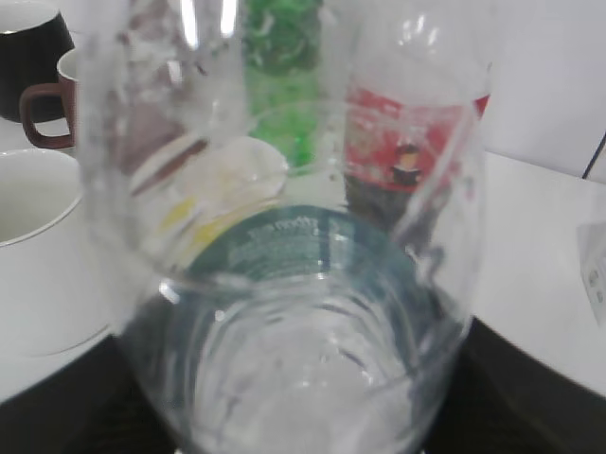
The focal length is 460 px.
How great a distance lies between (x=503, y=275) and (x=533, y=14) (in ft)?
0.615

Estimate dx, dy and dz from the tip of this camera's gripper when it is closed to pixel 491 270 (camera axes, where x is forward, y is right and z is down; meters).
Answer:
(0.183, 0.123, 0.015)

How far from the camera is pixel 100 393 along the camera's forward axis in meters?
0.069

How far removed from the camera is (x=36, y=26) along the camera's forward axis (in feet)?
1.303

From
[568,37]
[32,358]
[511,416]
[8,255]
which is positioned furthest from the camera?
[568,37]

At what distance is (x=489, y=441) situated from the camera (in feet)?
0.202

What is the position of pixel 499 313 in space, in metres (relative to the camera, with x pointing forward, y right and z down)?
(0.283, 0.117, 0.063)

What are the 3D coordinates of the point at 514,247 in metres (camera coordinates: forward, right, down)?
(0.318, 0.142, 0.026)

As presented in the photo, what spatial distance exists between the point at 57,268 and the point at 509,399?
230 mm

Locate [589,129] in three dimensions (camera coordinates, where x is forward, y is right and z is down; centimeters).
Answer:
(36.0, 21.8, -6.2)

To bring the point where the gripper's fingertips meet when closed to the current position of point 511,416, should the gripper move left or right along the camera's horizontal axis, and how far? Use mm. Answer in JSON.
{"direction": "right", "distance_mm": 28}

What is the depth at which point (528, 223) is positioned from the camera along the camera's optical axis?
33.3 centimetres

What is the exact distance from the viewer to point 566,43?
333 mm

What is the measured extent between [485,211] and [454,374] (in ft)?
0.941

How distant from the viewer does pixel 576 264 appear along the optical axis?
1.009ft

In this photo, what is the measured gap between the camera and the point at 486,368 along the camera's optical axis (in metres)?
0.075

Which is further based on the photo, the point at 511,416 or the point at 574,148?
the point at 574,148

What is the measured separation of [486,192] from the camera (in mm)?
354

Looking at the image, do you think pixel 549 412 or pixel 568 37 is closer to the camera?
pixel 549 412

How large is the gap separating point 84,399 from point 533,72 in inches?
14.87

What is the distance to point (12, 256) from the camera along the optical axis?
21.1 cm

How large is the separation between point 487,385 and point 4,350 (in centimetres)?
26.9

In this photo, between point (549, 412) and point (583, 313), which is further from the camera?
point (583, 313)

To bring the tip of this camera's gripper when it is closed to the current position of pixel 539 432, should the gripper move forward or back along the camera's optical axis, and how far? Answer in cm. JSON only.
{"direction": "back", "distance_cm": 6.4}

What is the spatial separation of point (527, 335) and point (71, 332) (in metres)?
0.261

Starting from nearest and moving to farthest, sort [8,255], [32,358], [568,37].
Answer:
[8,255], [32,358], [568,37]

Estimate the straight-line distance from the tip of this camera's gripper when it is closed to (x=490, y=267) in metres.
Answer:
0.222
